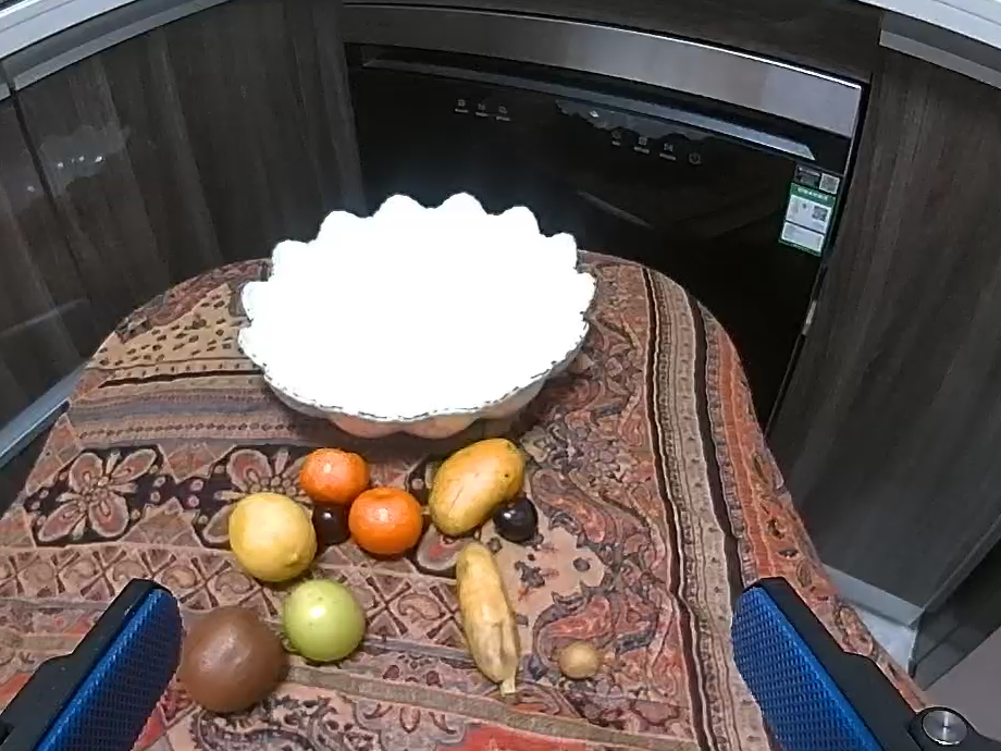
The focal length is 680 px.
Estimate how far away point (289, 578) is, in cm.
40.7
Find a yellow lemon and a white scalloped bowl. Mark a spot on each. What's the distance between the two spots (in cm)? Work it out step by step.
Yellow lemon: pixel (272, 534), depth ≈ 39.4 cm
White scalloped bowl: pixel (419, 322), depth ≈ 59.4 cm
Difference across the image ≈ 16.7 cm
Depth difference = 59.4 − 39.4 = 20.0 cm
Distance = √(difference across the image² + depth difference²) = √(16.7² + 20.0²) = 26.1 cm
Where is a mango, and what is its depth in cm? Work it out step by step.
Location: (472, 484)
Edges: (431, 519), (519, 448)
Span in the image = √((519 − 431)² + (519 − 448)²) = 113 px
Real span ≈ 7.5 cm
Distance from the camera = focal length × real span ÷ span in the image = 680 × 7.5 ÷ 113 = 45.1 cm
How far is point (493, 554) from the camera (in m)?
0.43
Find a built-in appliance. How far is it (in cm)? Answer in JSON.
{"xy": [610, 160], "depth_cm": 65.3}
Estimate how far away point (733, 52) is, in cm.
49.7
